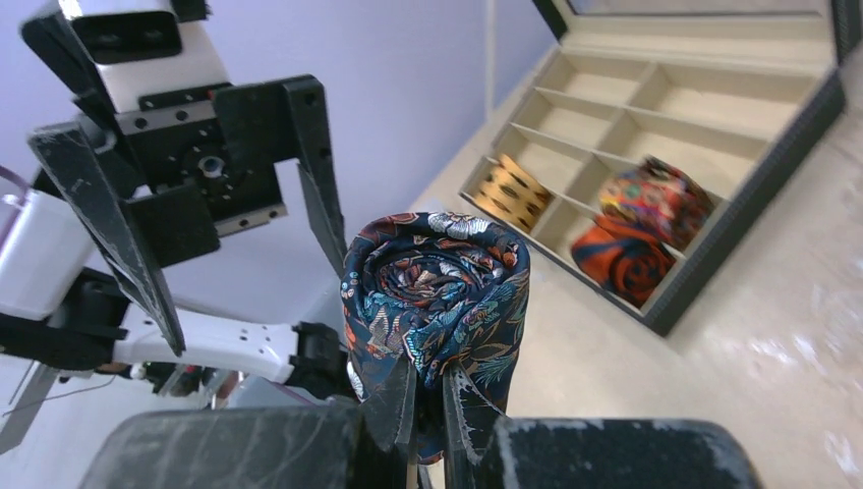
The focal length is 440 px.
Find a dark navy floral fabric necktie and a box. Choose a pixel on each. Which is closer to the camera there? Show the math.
Dark navy floral fabric necktie: pixel (436, 265), depth ≈ 15.5 cm
Box: pixel (705, 91), depth ≈ 46.0 cm
Compare the depths: 15.5 < 46.0
Closer: dark navy floral fabric necktie
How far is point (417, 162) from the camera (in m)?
0.798
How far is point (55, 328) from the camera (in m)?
0.436
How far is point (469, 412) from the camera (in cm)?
8.9
